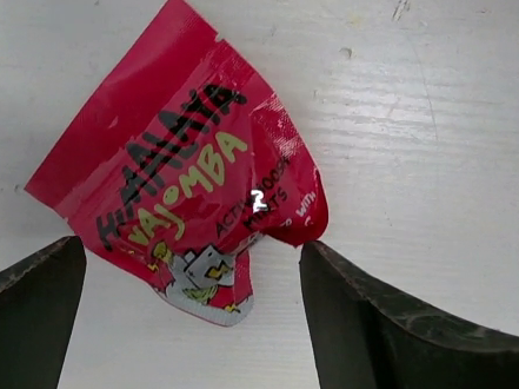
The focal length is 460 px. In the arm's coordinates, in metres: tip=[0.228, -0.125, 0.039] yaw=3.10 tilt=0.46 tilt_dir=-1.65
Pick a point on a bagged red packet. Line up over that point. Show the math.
Bagged red packet: at (183, 163)
Going straight down, the gripper lands at: (190, 247)
Gap right in the picture ≈ -0.001 m
Gap up in the picture ≈ 0.028 m
Picture right, in the arm's axes = (cos(yaw), sin(yaw)) = (cos(3.10), sin(3.10)) = (-0.999, 0.042)
Picture up, in the arm's axes = (-sin(yaw), cos(yaw)) = (-0.042, -0.999)
Move = gap right × picture right + gap up × picture up = -0.001 × (-0.999, 0.042) + 0.028 × (-0.042, -0.999) = (0.000, -0.028) m
Target = tip + move = (0.228, -0.125) + (0.000, -0.028) = (0.228, -0.153) m
Distance to move = √(0.000² + (-0.028)²) = 0.028 m
Lined up before moving (within 0.02 m)? 0.028 ≥ 0.02, so no
